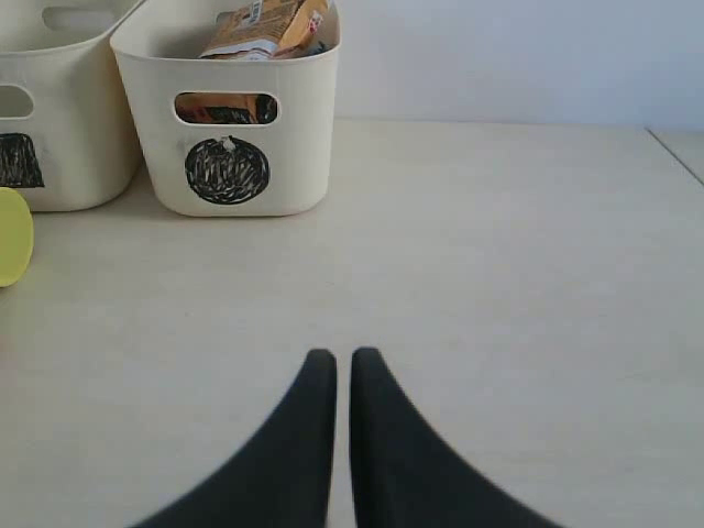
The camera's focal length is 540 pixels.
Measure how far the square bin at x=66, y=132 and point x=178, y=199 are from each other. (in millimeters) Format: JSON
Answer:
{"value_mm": 98}
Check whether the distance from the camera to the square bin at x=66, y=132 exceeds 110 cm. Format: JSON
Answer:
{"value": false}
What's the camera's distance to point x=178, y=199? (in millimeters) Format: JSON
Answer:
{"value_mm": 465}
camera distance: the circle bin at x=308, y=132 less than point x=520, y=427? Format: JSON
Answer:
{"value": false}
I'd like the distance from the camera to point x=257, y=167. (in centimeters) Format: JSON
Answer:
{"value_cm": 44.5}
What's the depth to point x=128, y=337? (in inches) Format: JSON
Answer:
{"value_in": 14.4}
